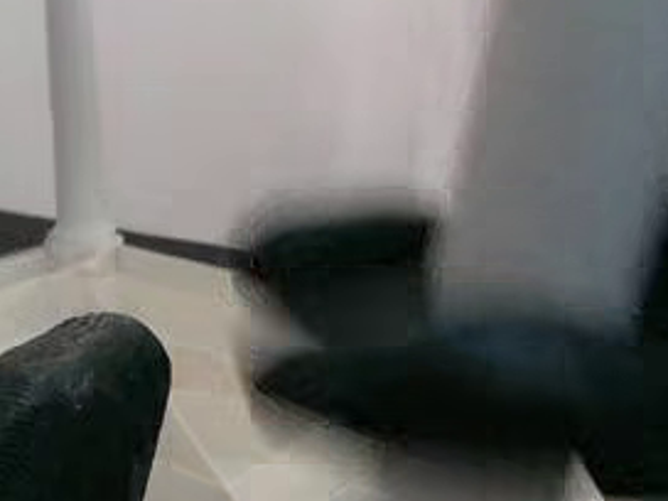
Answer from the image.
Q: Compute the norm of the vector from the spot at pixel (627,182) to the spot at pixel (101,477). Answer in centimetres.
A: 11.7 centimetres.
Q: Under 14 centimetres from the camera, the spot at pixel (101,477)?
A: Yes.
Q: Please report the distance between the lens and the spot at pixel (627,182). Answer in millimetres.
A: 171 millimetres.
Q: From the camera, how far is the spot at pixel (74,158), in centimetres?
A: 70.2 centimetres.
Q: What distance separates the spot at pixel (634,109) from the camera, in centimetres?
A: 16.8 centimetres.
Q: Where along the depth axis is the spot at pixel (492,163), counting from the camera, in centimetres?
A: 17.2 centimetres.
